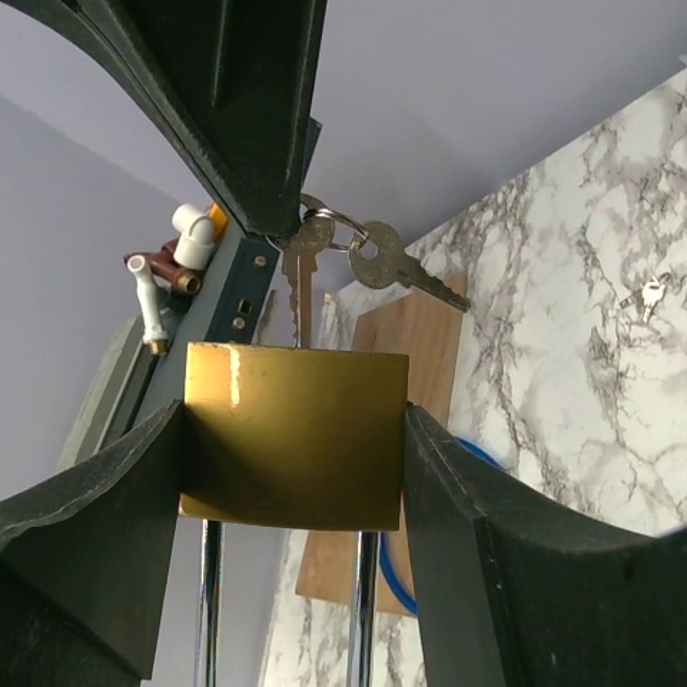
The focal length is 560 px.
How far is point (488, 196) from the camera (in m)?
0.82
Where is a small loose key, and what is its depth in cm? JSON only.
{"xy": [646, 296], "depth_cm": 54.2}
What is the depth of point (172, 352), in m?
0.60
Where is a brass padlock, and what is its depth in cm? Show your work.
Pixel: (295, 434)
Edges: (287, 527), (298, 350)
Size in pixels = sqrt((298 - 287)^2 + (527 - 350)^2) = 177 px
Physical size ≈ 4.4 cm
Distance = focal length * physical size / size in pixels = 560 * 4.4 / 177 = 13.9 cm
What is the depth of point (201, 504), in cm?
13.9
